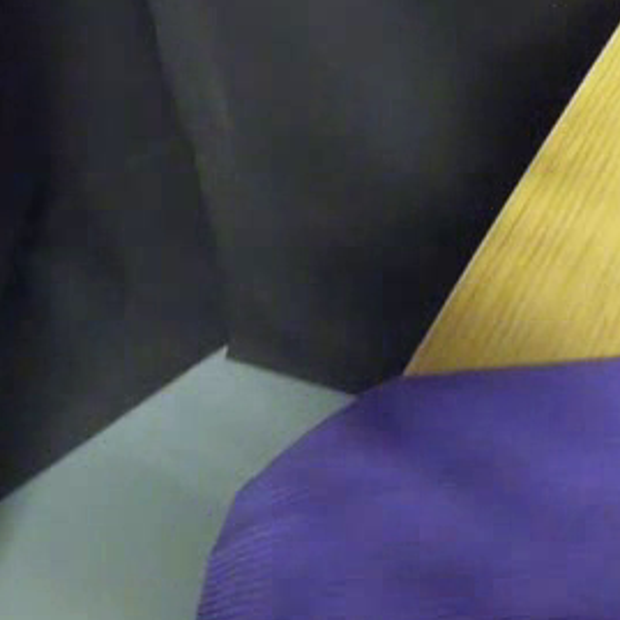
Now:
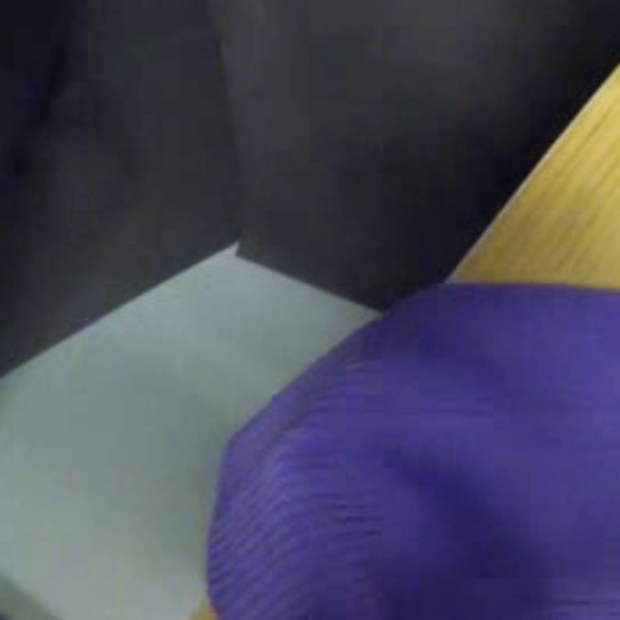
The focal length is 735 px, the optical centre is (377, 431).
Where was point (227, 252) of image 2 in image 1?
[215, 355]
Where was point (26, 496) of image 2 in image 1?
[47, 602]
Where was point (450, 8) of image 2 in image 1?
[395, 101]
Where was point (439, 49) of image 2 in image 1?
[390, 141]
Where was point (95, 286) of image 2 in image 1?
[93, 395]
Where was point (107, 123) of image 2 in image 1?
[90, 237]
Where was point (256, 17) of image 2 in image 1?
[219, 126]
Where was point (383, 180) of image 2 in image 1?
[354, 270]
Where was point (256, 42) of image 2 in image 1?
[221, 150]
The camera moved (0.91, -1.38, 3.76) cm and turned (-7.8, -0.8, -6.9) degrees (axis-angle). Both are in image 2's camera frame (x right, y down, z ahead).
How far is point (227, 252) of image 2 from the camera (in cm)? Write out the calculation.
In image 1: (215, 355)
Lens distortion: too large to triangulate
Estimated depth ~ 87.2 cm
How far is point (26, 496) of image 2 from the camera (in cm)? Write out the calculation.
In image 1: (47, 602)
Lens distortion: too large to triangulate
Estimated depth ~ 75.5 cm
